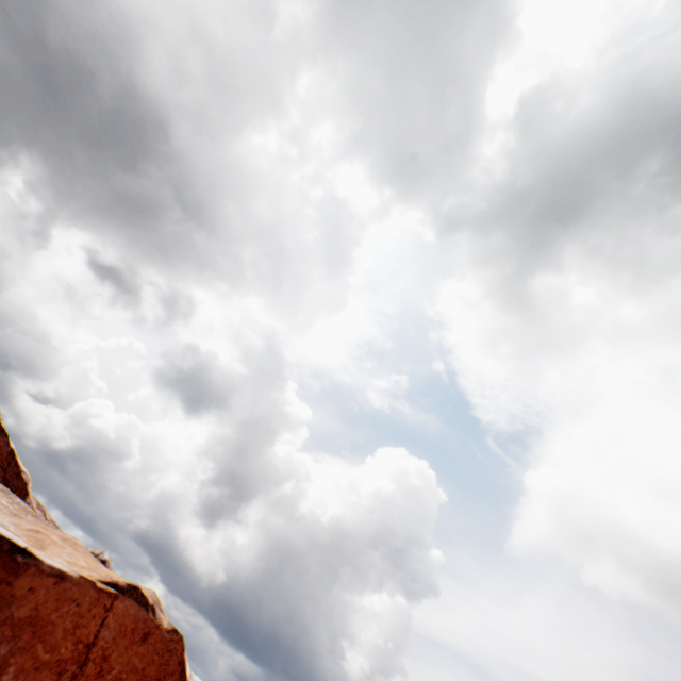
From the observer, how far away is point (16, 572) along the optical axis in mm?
9352

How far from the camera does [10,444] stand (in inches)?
1735

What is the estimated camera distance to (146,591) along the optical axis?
14109 millimetres

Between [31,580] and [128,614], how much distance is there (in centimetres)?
431

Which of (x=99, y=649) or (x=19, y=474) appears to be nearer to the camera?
(x=99, y=649)

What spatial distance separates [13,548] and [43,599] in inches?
70.5

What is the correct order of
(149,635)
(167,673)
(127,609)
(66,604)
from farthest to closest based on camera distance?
(167,673), (149,635), (127,609), (66,604)

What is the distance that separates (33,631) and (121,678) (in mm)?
4521

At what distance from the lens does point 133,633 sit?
12.5 metres

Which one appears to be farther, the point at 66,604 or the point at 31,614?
the point at 66,604

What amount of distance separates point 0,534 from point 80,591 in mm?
3173

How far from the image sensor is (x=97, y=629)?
11320mm

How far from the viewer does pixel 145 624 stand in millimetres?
12977

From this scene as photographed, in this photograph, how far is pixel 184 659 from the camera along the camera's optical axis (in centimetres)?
1507

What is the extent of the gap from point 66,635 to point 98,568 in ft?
11.9

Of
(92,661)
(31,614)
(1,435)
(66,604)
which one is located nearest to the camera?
(31,614)

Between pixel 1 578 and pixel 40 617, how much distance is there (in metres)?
1.87

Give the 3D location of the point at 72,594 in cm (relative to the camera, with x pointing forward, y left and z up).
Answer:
(1056, 830, -787)

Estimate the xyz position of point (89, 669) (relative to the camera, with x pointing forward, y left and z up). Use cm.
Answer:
(1117, 822, -1081)

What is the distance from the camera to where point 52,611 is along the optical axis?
10.1 m

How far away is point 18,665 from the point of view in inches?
378

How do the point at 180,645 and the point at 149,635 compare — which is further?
the point at 180,645

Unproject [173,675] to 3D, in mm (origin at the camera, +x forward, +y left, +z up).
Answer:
(14445, 7065, -14197)
